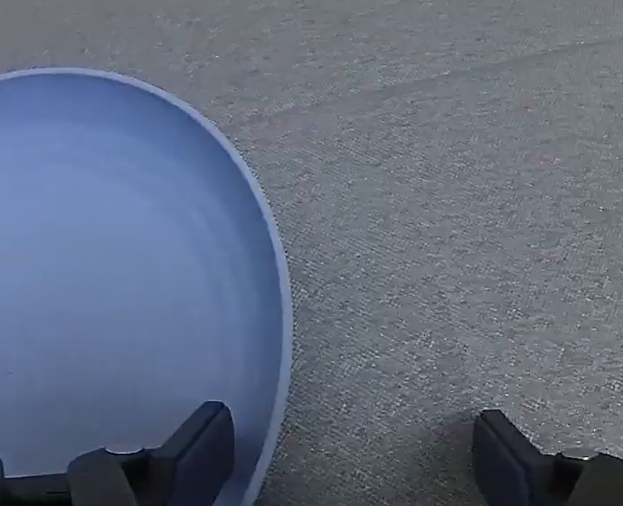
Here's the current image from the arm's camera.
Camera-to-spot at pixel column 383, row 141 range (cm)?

20.6

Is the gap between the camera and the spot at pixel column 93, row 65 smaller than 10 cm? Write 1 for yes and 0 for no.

0

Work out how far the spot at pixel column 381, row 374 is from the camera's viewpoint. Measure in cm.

17.1

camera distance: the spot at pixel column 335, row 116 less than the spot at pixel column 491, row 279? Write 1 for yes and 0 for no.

0

